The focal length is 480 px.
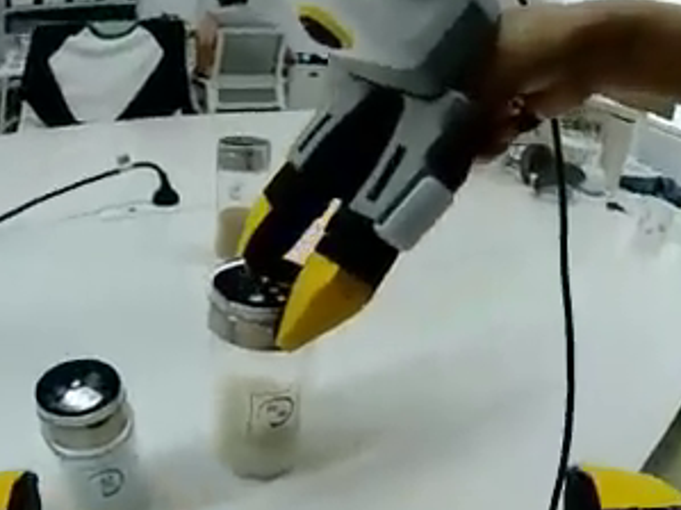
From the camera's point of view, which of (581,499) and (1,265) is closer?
(581,499)

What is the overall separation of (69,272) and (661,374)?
2.003 ft

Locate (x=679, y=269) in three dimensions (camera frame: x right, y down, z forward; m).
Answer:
(0.581, 0.021, 0.669)

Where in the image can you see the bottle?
(258, 401)

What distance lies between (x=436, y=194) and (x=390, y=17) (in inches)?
2.83

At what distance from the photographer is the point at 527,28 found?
0.19 m

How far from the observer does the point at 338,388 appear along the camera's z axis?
0.34m

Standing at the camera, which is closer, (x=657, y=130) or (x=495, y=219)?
(x=495, y=219)

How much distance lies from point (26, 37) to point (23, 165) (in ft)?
12.55

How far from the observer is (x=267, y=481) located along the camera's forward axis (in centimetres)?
25.9

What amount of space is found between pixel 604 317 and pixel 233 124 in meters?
0.93

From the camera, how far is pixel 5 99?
8.753ft

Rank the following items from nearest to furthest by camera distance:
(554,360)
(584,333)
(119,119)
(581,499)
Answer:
(581,499) < (554,360) < (584,333) < (119,119)

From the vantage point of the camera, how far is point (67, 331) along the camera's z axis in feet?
1.14

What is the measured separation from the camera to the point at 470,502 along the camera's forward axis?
0.851 ft

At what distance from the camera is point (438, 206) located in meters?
0.19

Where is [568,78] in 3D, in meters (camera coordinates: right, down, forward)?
(0.107, -0.082, 0.196)

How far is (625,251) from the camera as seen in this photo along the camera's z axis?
0.70 metres
